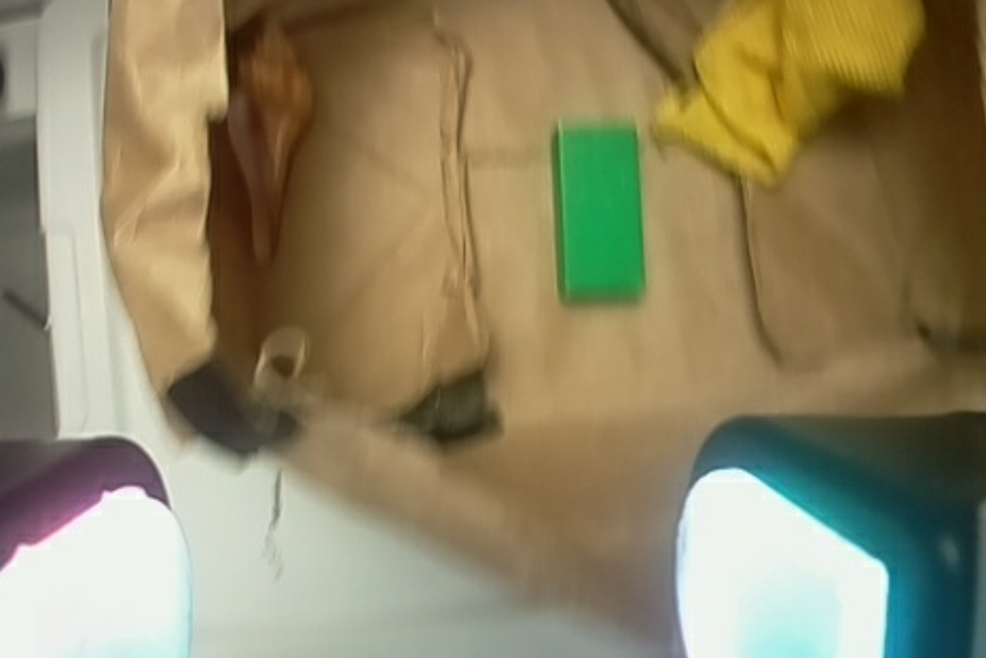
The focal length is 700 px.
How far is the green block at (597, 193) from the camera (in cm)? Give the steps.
Real size ≈ 6.3 cm
Edge pixels: (594, 124), (602, 301)
Size in pixels = √((602 - 594)² + (301 - 124)²) = 177 px
Distance from the camera = focal length · real size / size in pixels = 700 · 6.3 / 177 = 24.9 cm
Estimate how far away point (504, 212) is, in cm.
26.0
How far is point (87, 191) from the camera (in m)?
0.275
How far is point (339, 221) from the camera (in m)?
0.264
